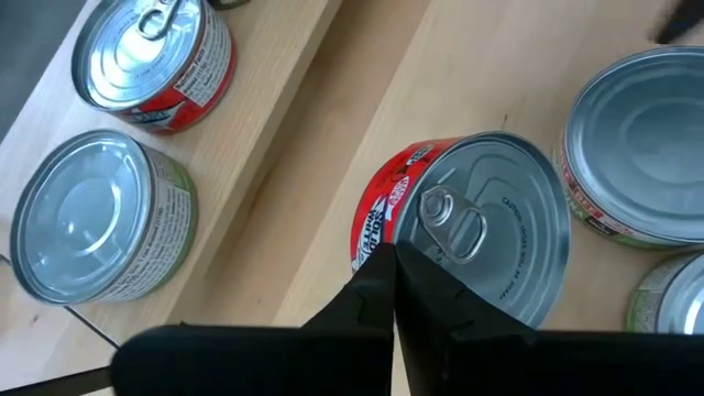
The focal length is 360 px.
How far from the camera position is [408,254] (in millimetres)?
95

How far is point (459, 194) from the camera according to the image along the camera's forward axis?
12.6 cm

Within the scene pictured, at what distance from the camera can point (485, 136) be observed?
0.415 ft

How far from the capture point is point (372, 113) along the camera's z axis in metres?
0.227

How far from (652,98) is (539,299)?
0.105 meters

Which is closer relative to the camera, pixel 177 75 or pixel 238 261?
pixel 177 75

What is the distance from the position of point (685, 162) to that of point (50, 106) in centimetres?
36.8

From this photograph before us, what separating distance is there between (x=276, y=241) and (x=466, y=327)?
0.579 feet

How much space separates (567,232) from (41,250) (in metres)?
0.232

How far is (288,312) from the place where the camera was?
8.23 inches

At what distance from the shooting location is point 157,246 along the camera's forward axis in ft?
0.545

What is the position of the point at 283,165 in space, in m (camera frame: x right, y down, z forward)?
(-0.047, -0.023, 0.235)

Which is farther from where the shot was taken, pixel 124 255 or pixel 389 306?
pixel 124 255

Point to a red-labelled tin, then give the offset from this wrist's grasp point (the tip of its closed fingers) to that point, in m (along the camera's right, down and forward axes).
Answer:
[468,238], offset (0.030, -0.006, 0.018)

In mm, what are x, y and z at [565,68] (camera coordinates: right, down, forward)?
(120, -75, 201)

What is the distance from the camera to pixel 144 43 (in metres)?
0.189

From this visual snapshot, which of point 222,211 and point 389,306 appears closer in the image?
point 389,306

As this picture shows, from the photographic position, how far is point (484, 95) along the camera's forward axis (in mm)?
210
